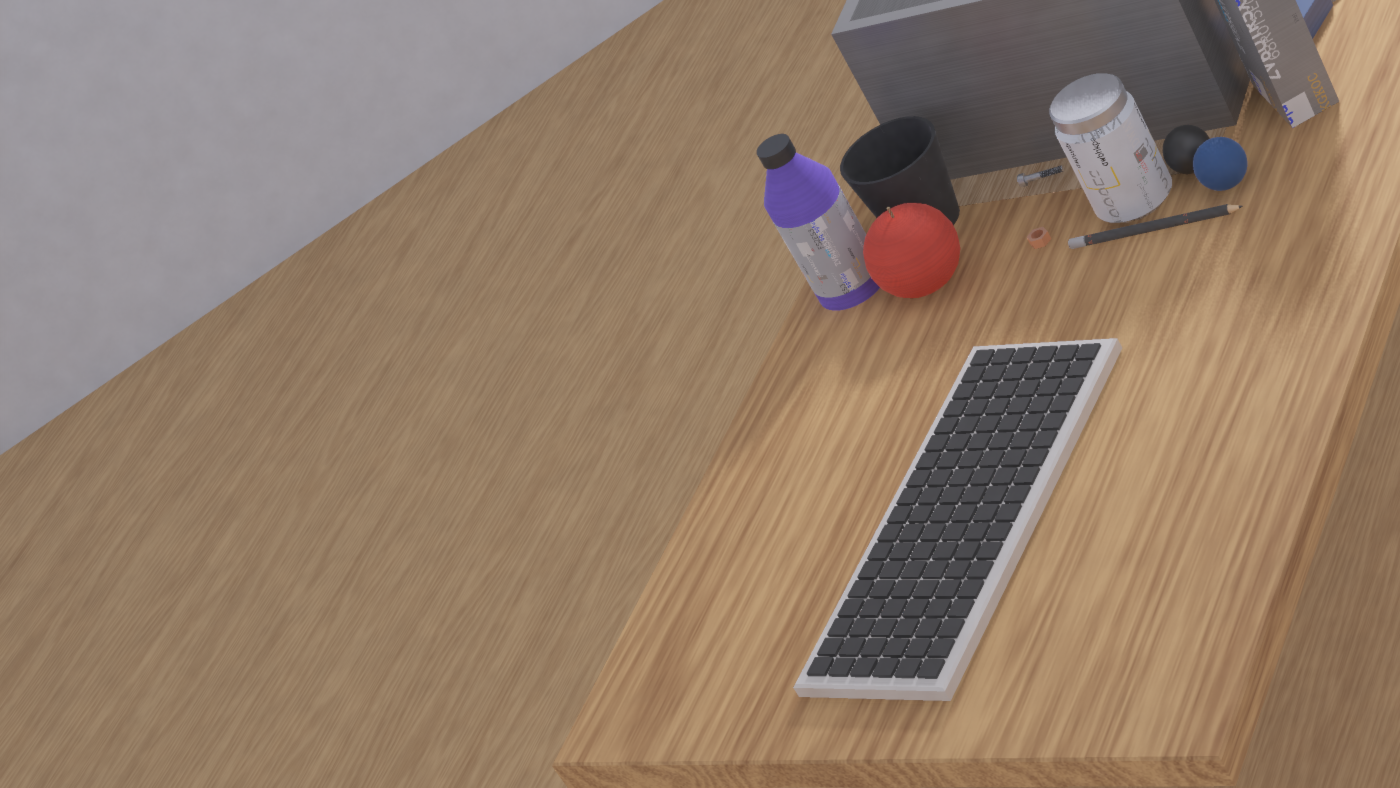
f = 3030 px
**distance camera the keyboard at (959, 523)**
7.3 feet.

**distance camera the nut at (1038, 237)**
8.1 feet.

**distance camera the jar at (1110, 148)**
7.9 feet.

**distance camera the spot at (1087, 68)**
8.1 feet.

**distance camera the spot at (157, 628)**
14.3 feet.

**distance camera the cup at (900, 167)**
8.5 feet.

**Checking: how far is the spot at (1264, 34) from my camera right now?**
7.8 feet.

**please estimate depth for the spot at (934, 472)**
7.5 feet.

